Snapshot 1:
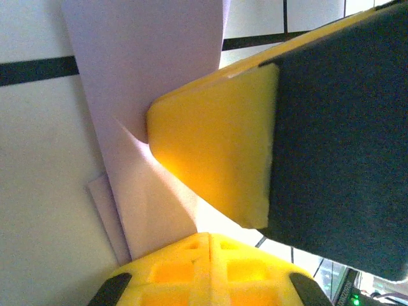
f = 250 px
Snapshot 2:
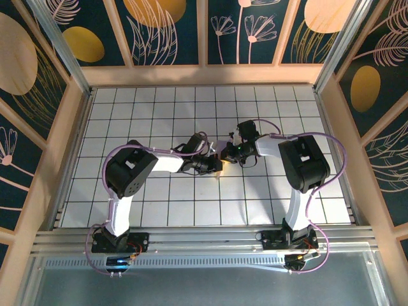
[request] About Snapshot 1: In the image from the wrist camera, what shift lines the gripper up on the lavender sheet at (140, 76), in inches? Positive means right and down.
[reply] [-0.7, -2.4]
